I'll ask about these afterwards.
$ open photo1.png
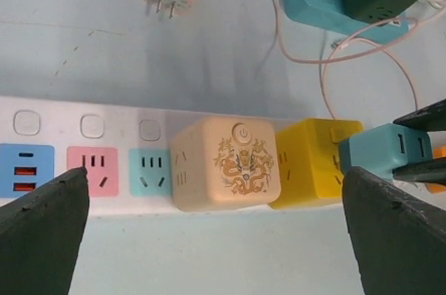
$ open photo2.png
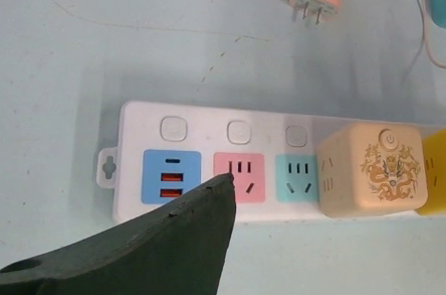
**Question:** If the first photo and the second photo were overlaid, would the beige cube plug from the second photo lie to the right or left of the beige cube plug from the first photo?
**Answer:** right

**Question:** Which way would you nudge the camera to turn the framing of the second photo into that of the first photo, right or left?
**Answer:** right

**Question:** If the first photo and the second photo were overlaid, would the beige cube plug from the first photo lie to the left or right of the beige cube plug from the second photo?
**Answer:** left

